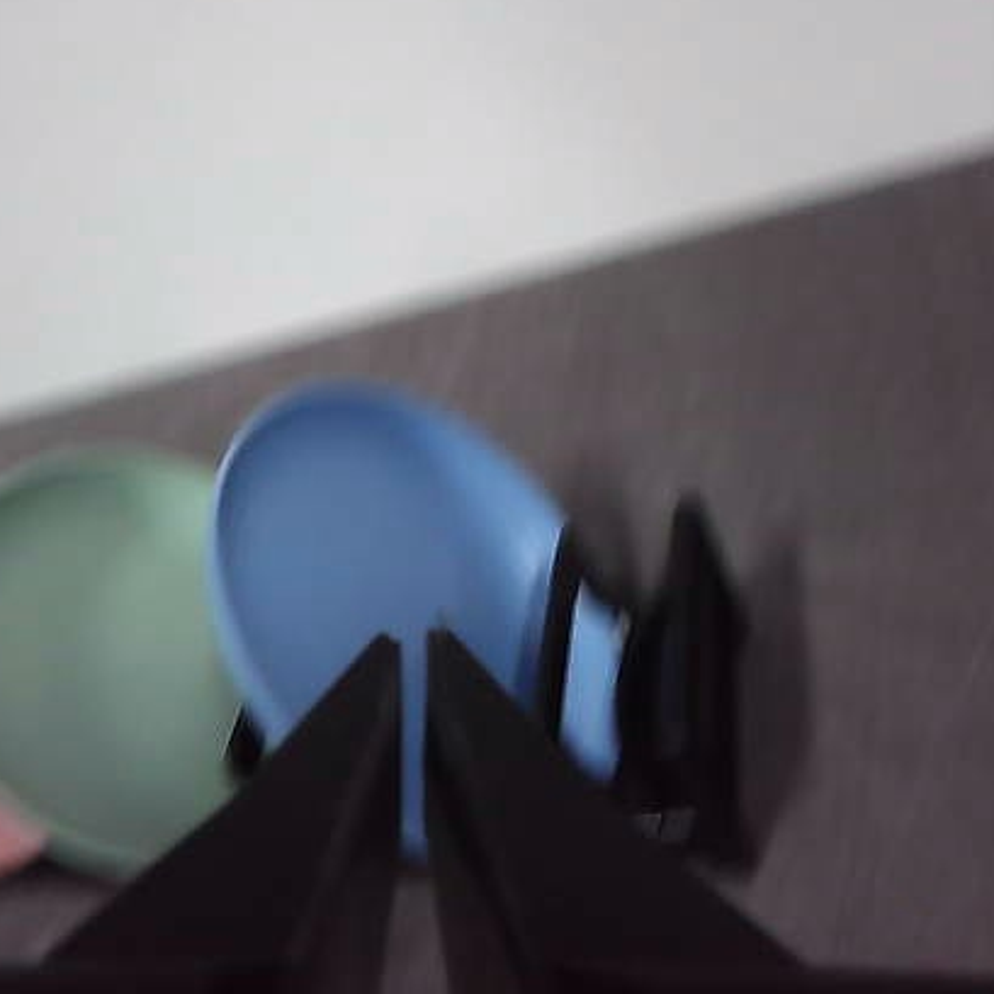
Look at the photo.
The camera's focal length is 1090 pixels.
### In the eye-in-hand camera, how far vertically is the green plate at column 83, row 696 from the gripper's approach line? [millimetres] Answer in JSON. Count up as positive.
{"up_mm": -207}

### Which way should the end effector shift to line up with the blue plate at column 375, row 518, left or right? Answer in JSON.
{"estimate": "left"}

### Tell me how much farther the gripper must advance to line up with the green plate at column 83, row 696. [millimetres] Answer in JSON.
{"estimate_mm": 281}

### Which side would I find the green plate at column 83, row 696 on relative to my fingers, left or right? Answer in JSON.
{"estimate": "left"}

### Robot self-check: advance 510 mm in gripper direction; still short of the blue plate at column 375, row 518? Answer in JSON.
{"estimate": false}

